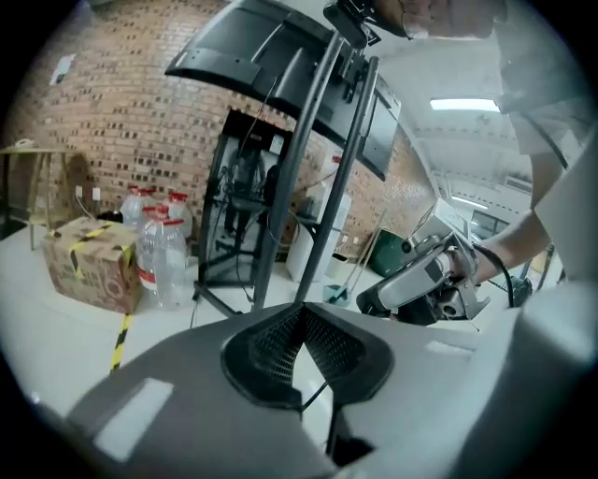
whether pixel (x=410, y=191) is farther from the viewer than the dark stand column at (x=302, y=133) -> Yes
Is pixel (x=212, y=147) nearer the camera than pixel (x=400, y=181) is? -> Yes
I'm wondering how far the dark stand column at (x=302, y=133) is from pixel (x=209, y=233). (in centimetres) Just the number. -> 65.4
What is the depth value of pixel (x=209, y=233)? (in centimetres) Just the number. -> 68.8
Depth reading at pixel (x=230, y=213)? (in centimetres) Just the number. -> 71.3
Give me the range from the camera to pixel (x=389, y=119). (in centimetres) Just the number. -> 60.7
